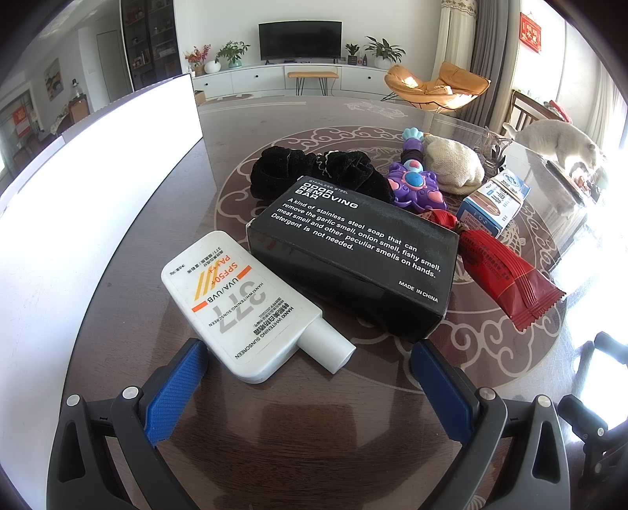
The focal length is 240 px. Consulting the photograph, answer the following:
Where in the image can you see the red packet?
(506, 271)

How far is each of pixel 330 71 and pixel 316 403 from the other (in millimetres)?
2756

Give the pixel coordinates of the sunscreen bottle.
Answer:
(240, 302)

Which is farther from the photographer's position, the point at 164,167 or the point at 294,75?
the point at 294,75

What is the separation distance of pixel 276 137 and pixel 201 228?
16.3cm

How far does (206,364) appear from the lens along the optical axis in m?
0.105

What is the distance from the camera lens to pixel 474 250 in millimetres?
102

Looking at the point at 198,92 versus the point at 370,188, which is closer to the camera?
the point at 370,188

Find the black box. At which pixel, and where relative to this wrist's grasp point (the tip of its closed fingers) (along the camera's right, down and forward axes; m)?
(353, 251), offset (0.021, -0.044, -0.026)

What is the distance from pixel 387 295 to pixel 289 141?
0.749 ft

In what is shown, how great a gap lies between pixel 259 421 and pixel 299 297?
0.061 m

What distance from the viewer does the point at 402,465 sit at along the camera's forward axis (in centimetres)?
7.7

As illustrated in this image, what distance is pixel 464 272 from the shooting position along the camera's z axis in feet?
0.458

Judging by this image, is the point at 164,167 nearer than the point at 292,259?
No

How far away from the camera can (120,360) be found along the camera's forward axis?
10.4 cm

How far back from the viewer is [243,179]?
200mm

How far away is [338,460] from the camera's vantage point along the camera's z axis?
81 mm

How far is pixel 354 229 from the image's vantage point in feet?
0.368

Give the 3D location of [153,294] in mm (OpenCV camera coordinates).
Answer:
(-98, 14, 131)

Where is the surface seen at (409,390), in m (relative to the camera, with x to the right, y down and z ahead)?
(0.049, 0.057, 0.099)
